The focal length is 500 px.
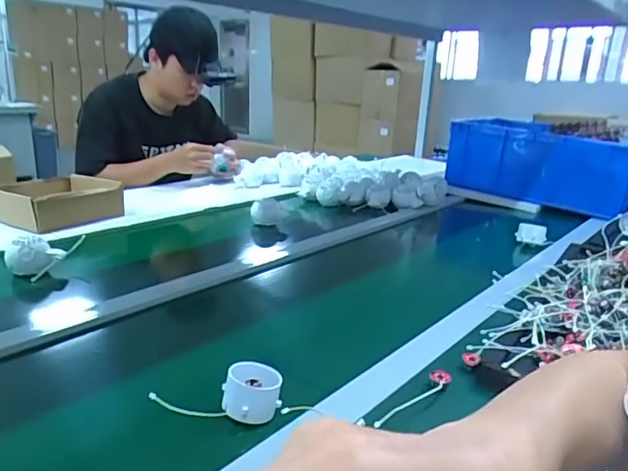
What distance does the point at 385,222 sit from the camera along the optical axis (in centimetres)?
117.5

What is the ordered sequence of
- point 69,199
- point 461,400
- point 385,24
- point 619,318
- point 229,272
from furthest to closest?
1. point 385,24
2. point 69,199
3. point 229,272
4. point 619,318
5. point 461,400

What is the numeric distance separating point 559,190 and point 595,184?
0.263 ft

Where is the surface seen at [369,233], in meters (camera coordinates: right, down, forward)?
(0.119, -0.004, 1.102)

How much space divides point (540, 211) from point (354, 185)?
0.50m

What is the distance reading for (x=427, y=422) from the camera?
0.47 metres

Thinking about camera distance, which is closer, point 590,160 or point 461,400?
point 461,400

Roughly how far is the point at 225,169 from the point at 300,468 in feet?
4.73

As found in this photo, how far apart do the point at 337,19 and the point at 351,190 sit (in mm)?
461

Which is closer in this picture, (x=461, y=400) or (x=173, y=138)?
(x=461, y=400)

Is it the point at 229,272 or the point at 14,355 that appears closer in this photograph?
the point at 14,355

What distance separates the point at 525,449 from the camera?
0.21 metres

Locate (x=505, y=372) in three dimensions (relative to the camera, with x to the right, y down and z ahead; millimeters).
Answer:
(196, 141, 527)

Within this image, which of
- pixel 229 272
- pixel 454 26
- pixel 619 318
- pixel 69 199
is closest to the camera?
pixel 619 318

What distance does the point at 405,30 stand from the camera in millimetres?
1654

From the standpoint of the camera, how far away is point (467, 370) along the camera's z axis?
0.56 meters

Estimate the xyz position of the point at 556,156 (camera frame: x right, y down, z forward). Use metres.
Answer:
(0.633, -0.207, 1.352)

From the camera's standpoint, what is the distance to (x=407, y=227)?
3.958 feet

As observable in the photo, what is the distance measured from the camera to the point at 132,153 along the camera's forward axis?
4.905 ft

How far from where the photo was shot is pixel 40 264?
75.8 cm

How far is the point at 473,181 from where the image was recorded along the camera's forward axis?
1458 millimetres

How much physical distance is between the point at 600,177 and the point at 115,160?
1.30 m

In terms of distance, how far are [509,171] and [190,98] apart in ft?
3.09
